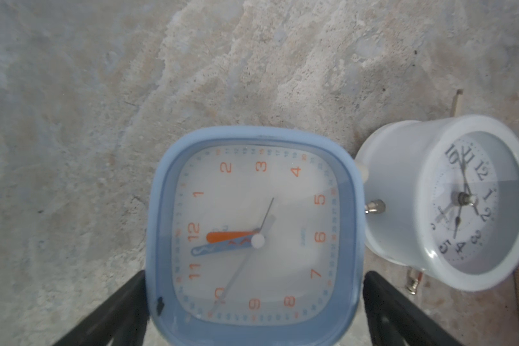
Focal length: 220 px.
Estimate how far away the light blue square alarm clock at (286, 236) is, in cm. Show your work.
True size ≈ 8.9 cm
Edges: (147, 236), (364, 236)
Size in the image = 364 - 147 = 217 px
Depth = focal length · true size / size in the image = 220 · 8.9 / 217 = 9.0 cm
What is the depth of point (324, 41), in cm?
13.6
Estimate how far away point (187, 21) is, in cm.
12.0
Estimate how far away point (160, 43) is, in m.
0.118
